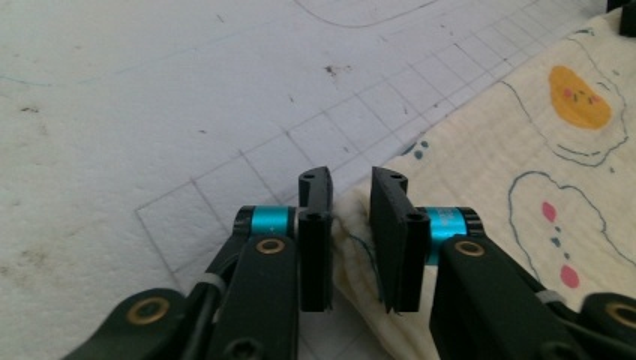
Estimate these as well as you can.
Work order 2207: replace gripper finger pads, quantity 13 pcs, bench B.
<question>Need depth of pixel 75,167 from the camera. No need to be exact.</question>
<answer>0.11 m</answer>
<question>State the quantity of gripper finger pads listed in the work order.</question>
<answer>The work order lists 13 pcs of gripper finger pads.</answer>
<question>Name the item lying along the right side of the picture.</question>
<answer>A cream patterned cloth</answer>
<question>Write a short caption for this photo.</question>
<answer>A black robotic gripper with blue accents reaches the edge of a cream patterned cloth on a white surface marked with a grid.</answer>
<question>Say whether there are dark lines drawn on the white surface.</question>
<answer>Yes, there are.</answer>
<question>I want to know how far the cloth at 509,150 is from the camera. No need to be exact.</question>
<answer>0.15 m</answer>
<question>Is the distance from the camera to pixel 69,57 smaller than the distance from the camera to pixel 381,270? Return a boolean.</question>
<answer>False</answer>
